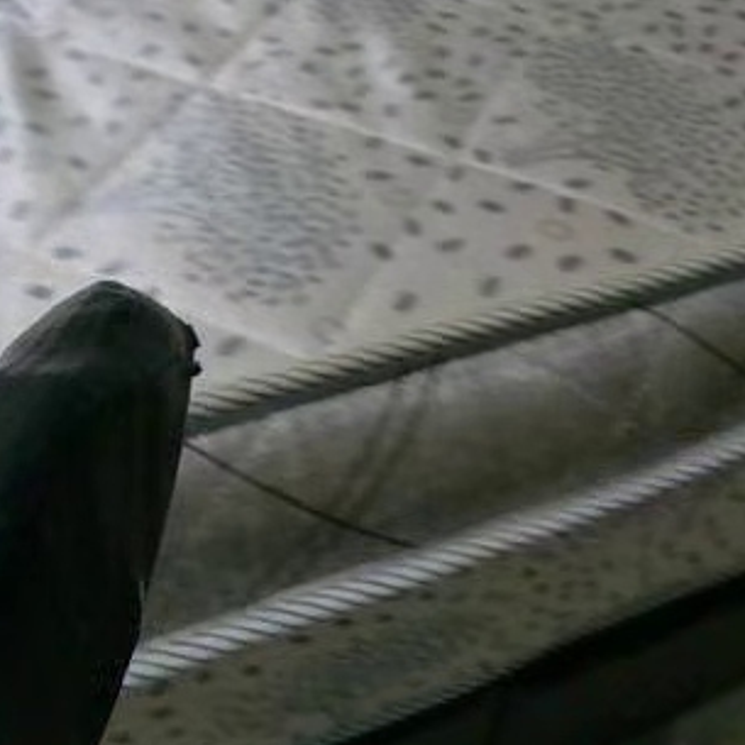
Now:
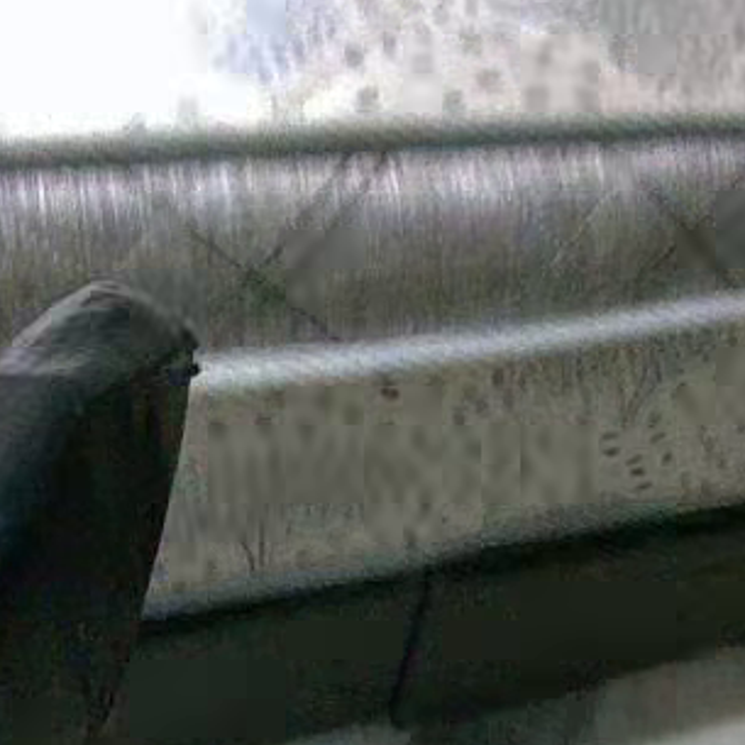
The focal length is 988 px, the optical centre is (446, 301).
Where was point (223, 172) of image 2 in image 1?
[282, 422]
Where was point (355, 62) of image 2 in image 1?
[384, 259]
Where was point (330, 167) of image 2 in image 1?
[385, 393]
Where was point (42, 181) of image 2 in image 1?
hidden
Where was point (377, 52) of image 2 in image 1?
[403, 243]
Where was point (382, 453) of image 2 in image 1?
[461, 624]
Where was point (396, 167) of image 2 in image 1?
[449, 377]
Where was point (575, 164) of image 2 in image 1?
[622, 334]
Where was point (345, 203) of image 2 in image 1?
[407, 426]
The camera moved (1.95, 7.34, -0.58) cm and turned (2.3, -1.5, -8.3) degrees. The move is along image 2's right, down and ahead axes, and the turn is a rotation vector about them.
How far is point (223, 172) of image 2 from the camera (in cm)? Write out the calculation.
Same point in image 1: (282, 422)
Lens distortion: small
With the camera's turn undone = (282, 422) rotated by (-2.3, 1.5, 8.3) degrees = (289, 439)
Parallax in y = 439 - 172 = 267 px
Pixels from centre = 439 - 301 = 138 px
Depth = (focal length * move down - pixels from centre * move ahead) / parallax = (988 * 7.34 - 138 * (-0.58)) / 267 = (7251.92 - (-80.04)) / 267 = 7331.96 / 267 = 27.5 cm
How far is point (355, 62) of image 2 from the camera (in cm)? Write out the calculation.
Same point in image 1: (384, 259)
Lens distortion: small
With the camera's turn undone = (384, 259) rotated by (-2.3, 1.5, 8.3) degrees = (414, 292)
Parallax in y = 292 - 62 = 230 px
Pixels from centre = 292 - 301 = -9 px
Depth = (focal length * move down - pixels from centre * move ahead) / parallax = (988 * 7.34 - (-9) * (-0.58)) / 230 = (7251.92 - 5.22) / 230 = 7246.7 / 230 = 31.5 cm
